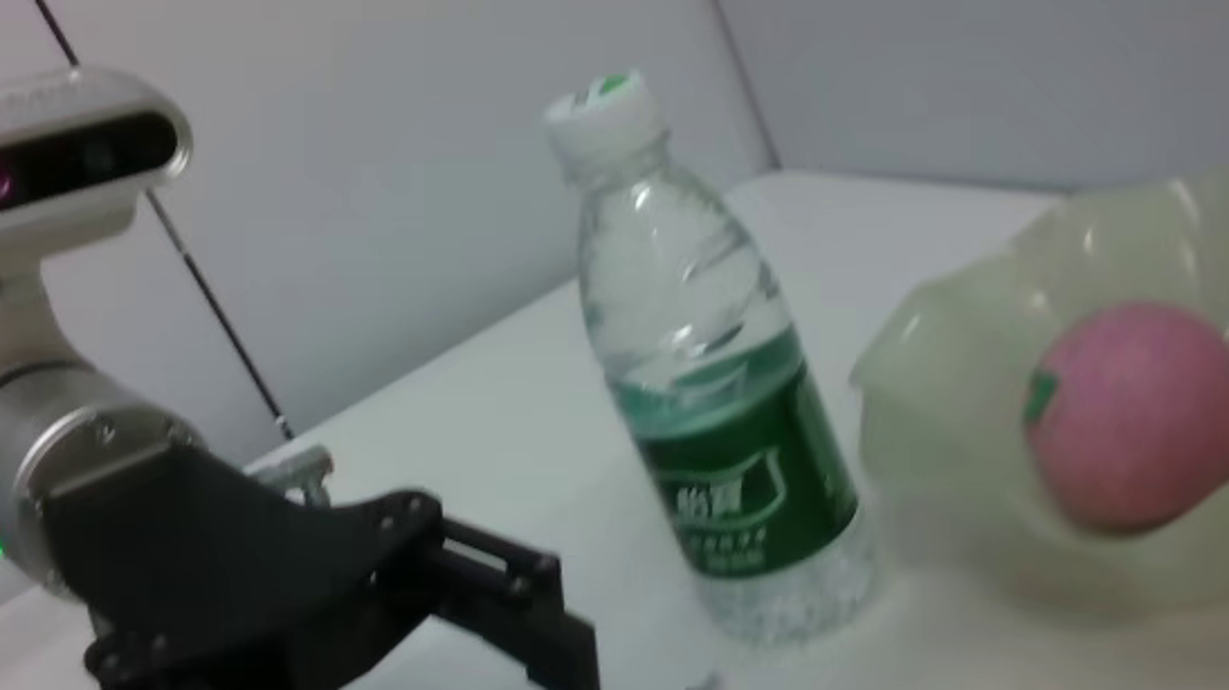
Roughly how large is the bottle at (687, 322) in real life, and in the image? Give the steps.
True size ≈ 17.9 cm
Edge pixels: (588, 90), (821, 633)
Size in the image = sqrt((821 - 588)^2 + (633 - 90)^2) = 591 px
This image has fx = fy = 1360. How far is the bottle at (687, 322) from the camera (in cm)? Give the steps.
Distance = focal length * true size / size in the image = 1360 * 17.9 / 591 = 41.2 cm
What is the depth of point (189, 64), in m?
0.77
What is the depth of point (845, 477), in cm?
42.5
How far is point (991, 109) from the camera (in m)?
0.67
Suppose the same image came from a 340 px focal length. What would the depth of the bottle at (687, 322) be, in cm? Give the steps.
Distance = focal length * true size / size in the image = 340 * 17.9 / 591 = 10.3 cm
